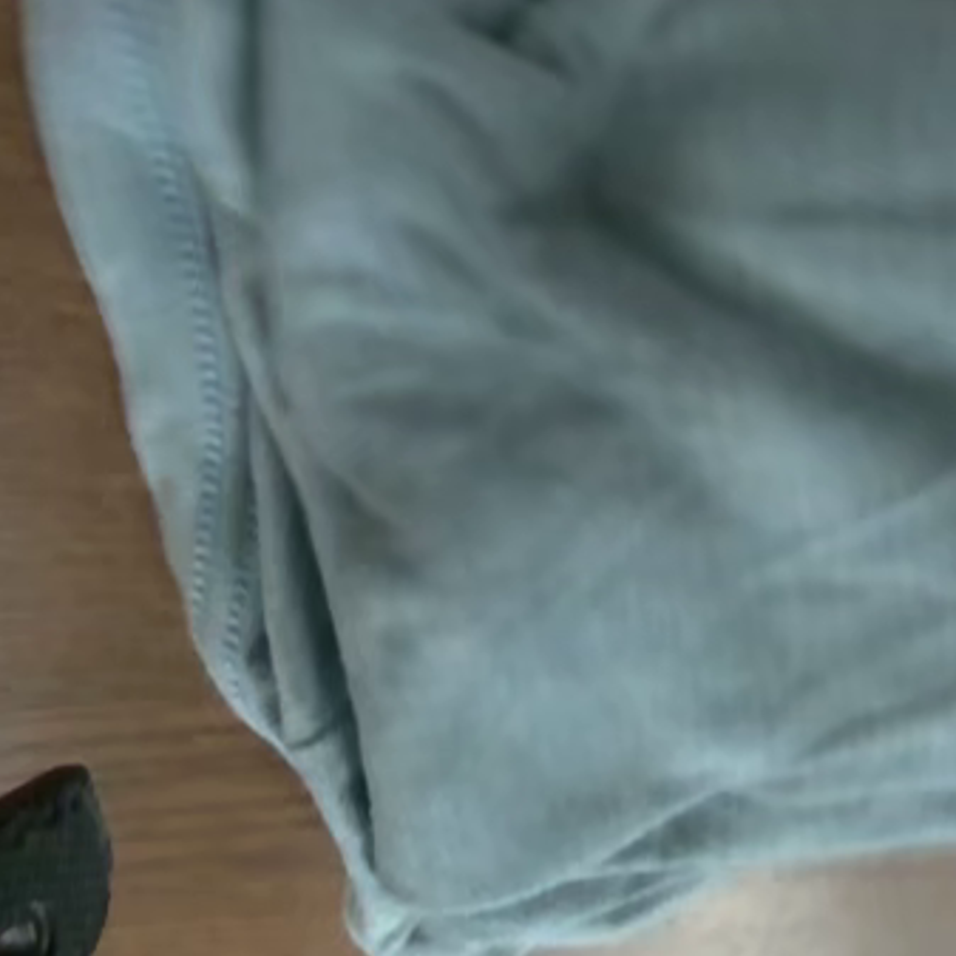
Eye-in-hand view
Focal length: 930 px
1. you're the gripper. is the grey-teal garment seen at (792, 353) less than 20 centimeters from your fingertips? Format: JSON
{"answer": true}
